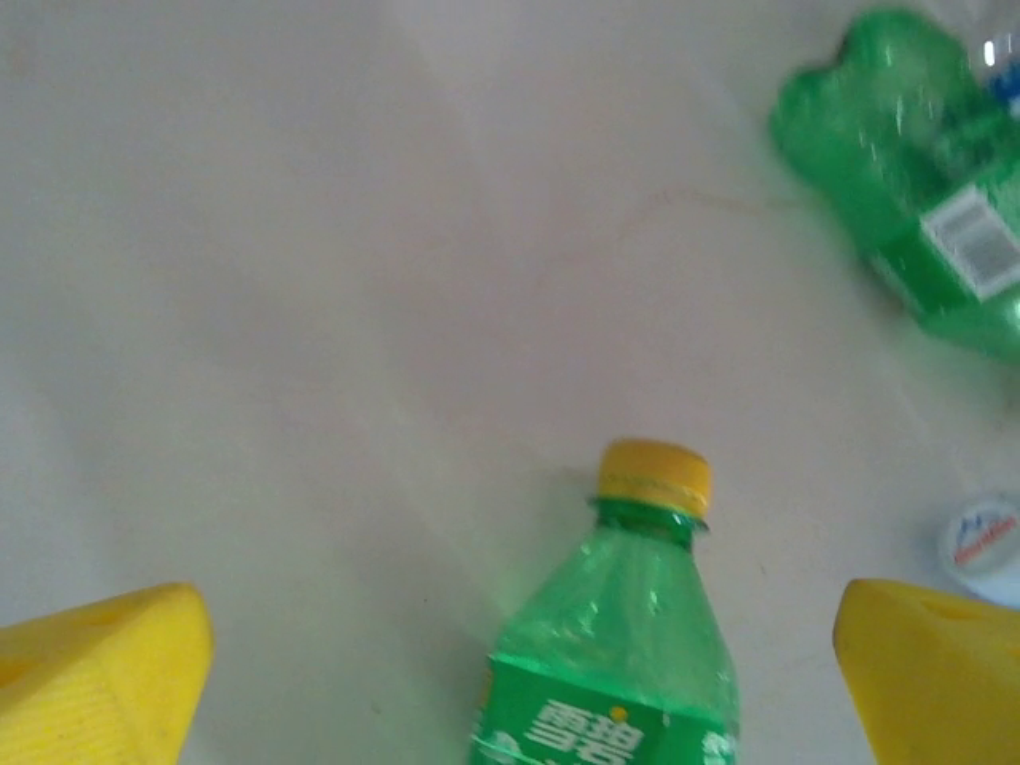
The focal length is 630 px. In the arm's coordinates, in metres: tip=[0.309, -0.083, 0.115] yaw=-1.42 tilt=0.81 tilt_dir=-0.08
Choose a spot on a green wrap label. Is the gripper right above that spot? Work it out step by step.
Green wrap label: at (536, 717)
Spot straight below the gripper: (447, 607)
Offset right in the picture ≈ 0.016 m
Offset up in the picture ≈ -0.024 m
Picture right, in the arm's axes = (cos(yaw), sin(yaw)) = (cos(-1.42), sin(-1.42)) = (0.150, -0.989)
Picture up, in the arm's axes = (-sin(yaw), cos(yaw)) = (0.989, 0.150)
Move = offset right · picture right + offset up · picture up = 0.016 · (0.150, -0.989) + (-0.024) · (0.989, 0.150) = (-0.021, -0.019) m
Goal = tip + move = (0.309, -0.083) + (-0.021, -0.019) = (0.288, -0.102) m
Length of the move = √((-0.021)² + (-0.019)²) = 0.028 m
Lined up (within 0.02 m)? 0.028 ≥ 0.02, so no
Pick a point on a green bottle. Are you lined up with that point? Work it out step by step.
Green bottle: at (611, 673)
Spot straight below the gripper: (447, 607)
Offset right in the picture ≈ 0.030 m
Offset up in the picture ≈ -0.014 m
Picture right, in the arm's axes = (cos(yaw), sin(yaw)) = (cos(-1.42), sin(-1.42)) = (0.150, -0.989)
Picture up, in the arm's axes = (-sin(yaw), cos(yaw)) = (0.989, 0.150)
Move = offset right · picture right + offset up · picture up = 0.030 · (0.150, -0.989) + (-0.014) · (0.989, 0.150) = (-0.009, -0.032) m
Goal = tip + move = (0.309, -0.083) + (-0.009, -0.032) = (0.300, -0.115) m
Length of the move = √((-0.009)² + (-0.032)²) = 0.033 m
Lined up (within 0.02 m)? 0.033 ≥ 0.02, so no
